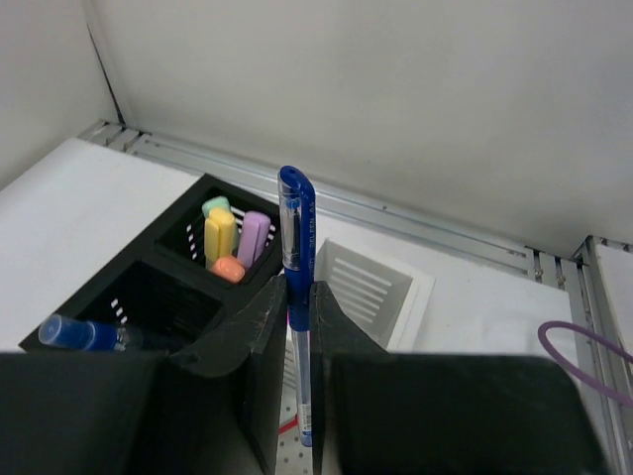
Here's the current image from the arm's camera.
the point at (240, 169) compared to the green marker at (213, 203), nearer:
The green marker at (213, 203)
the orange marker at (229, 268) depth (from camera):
27.4 centimeters
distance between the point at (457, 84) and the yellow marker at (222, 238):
33.5 centimeters
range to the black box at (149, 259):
27.5 centimeters
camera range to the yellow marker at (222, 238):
30.2 centimeters
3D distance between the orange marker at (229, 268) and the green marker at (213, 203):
7.1 centimeters
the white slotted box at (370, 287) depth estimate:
32.3 centimeters
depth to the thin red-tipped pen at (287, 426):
31.2 centimeters
